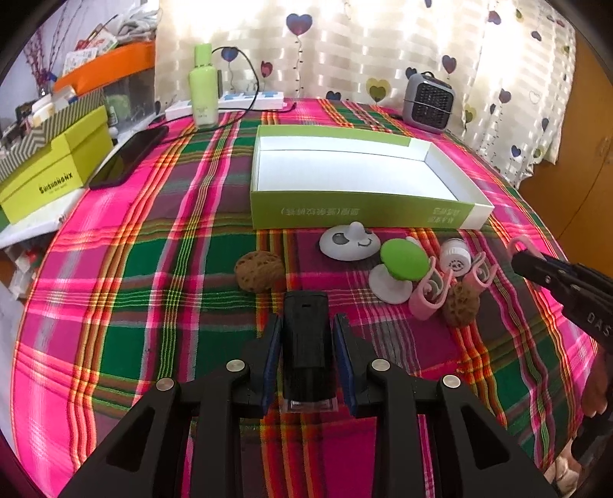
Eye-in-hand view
I'm wondering whether the brown sponge seen at (258, 270) is less wide than 5cm.
Answer: Yes.
Which is closer to where the photo was taken from, the phone or the brown sponge seen at (258, 270)?
Answer: The brown sponge.
